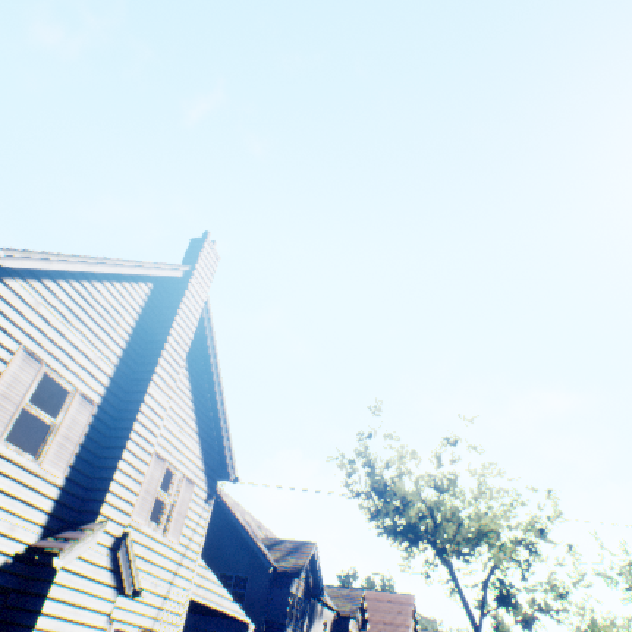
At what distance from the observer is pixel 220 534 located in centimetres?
3011

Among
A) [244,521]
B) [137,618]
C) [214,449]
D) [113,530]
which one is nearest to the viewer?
[113,530]

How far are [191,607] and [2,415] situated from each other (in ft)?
37.6

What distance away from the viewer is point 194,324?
13658 mm

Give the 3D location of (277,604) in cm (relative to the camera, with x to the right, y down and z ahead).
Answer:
(-364, 2582, 4570)

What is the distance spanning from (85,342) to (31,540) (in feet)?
12.5

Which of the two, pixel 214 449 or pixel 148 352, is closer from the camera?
pixel 148 352

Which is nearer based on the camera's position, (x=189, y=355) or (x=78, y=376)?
(x=78, y=376)

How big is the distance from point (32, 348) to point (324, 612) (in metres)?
35.8

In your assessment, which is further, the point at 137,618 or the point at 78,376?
the point at 137,618

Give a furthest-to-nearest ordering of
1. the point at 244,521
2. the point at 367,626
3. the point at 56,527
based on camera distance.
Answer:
the point at 367,626 > the point at 244,521 > the point at 56,527

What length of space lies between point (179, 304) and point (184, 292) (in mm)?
423

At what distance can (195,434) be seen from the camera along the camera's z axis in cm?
1465

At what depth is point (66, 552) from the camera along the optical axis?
8.86 m

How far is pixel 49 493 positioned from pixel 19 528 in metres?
0.75

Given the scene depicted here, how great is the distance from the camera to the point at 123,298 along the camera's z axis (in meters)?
11.6

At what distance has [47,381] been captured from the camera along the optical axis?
38.1ft

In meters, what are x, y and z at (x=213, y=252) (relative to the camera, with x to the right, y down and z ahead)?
(-3.36, -2.09, 14.92)

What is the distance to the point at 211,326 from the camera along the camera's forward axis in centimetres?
1485

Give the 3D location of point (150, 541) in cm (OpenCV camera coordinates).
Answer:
(-423, 561, 1242)

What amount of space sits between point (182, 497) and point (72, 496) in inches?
167

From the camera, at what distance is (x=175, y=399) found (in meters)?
13.7

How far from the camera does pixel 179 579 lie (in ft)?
44.6
